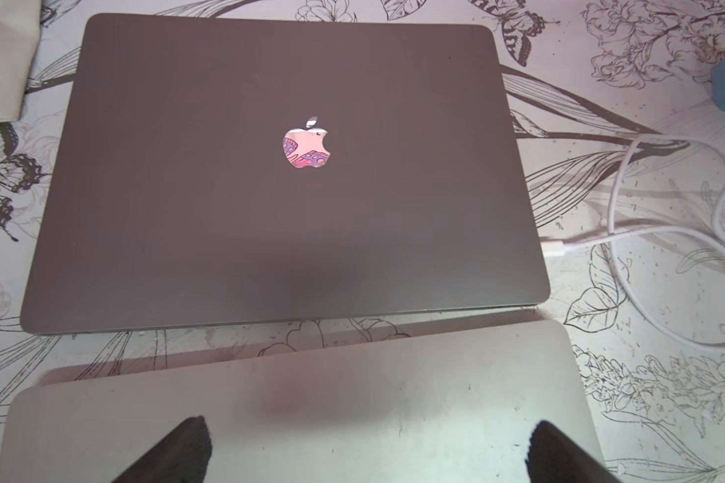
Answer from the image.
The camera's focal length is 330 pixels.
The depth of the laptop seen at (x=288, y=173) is 21.6 cm.
